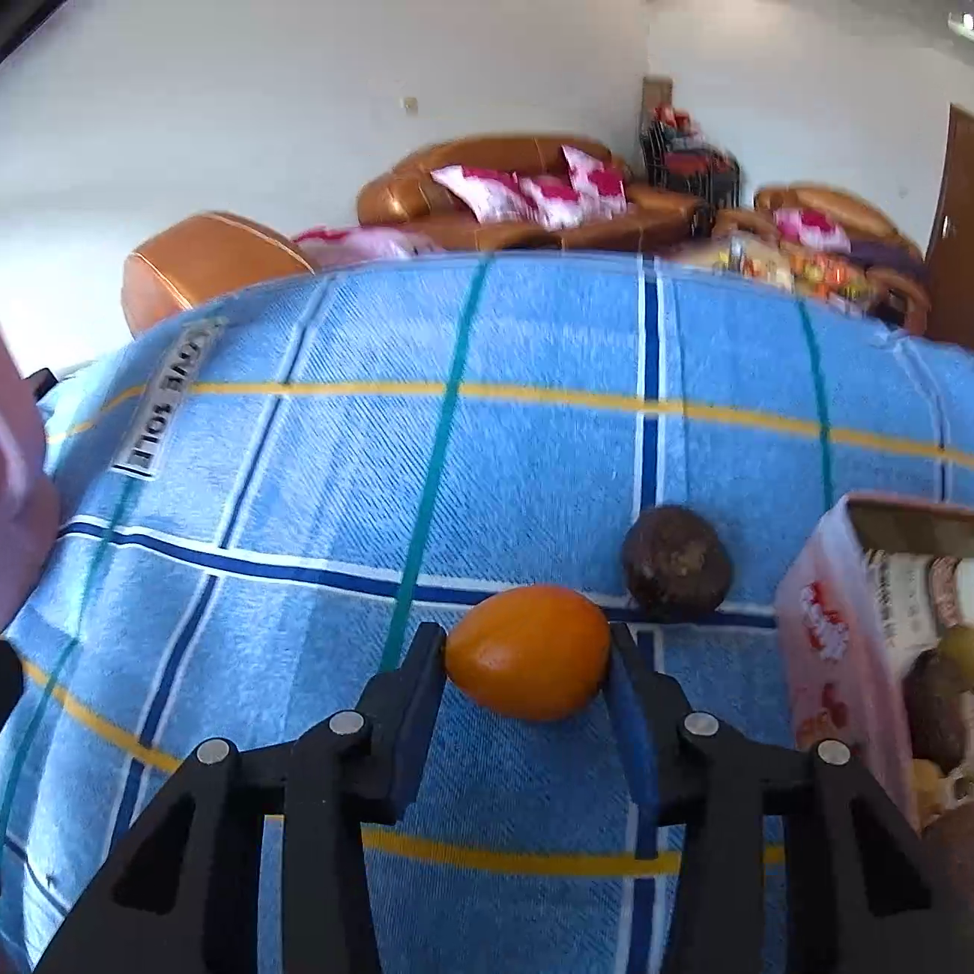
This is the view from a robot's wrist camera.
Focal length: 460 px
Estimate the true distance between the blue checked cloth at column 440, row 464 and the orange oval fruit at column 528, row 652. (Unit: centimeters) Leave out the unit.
8.8
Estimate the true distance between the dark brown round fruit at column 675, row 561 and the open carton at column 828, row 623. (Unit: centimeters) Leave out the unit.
5.0
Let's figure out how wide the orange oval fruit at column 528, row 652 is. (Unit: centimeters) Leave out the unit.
3.8
